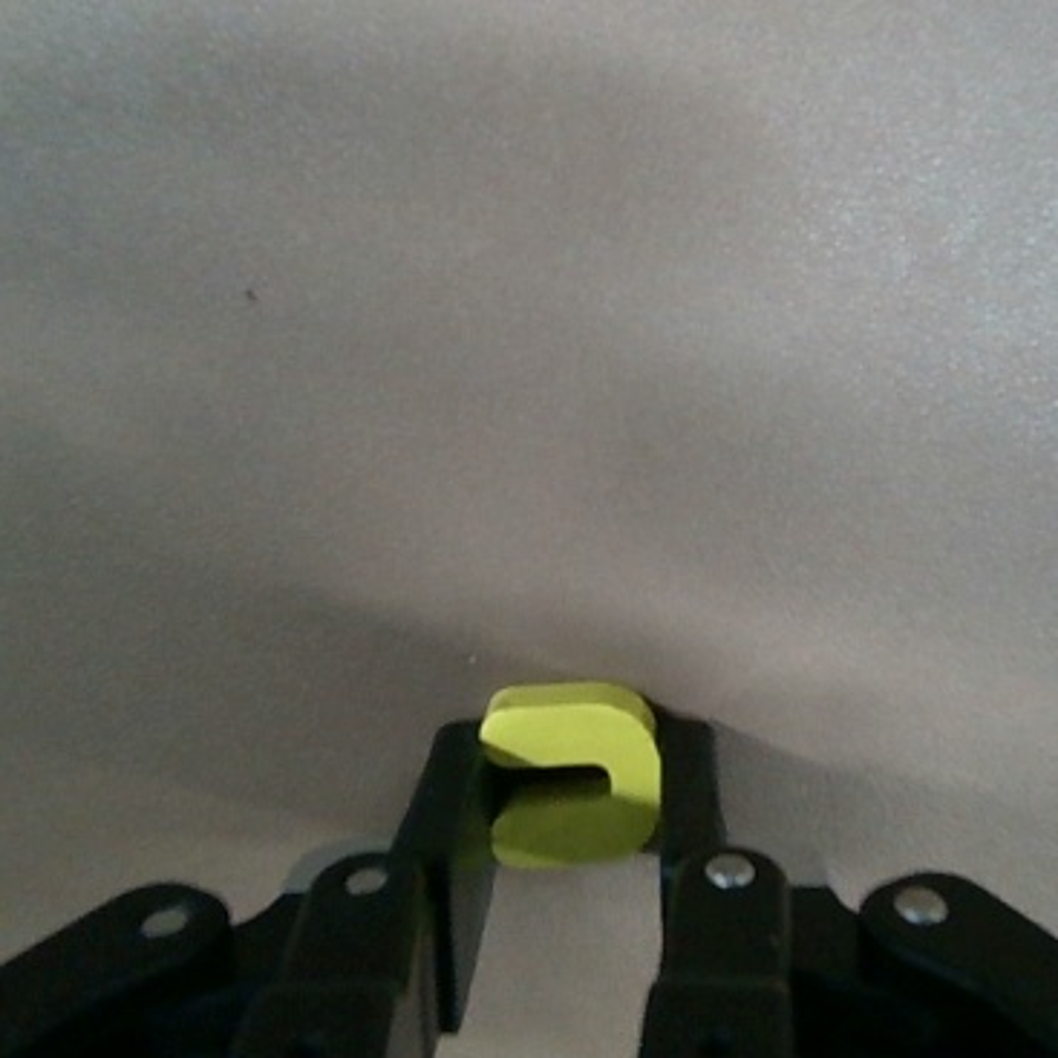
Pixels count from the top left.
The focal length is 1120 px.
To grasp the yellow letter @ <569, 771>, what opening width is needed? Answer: Roughly 0.9 in
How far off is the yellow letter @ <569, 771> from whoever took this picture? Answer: Roughly 6.0 in
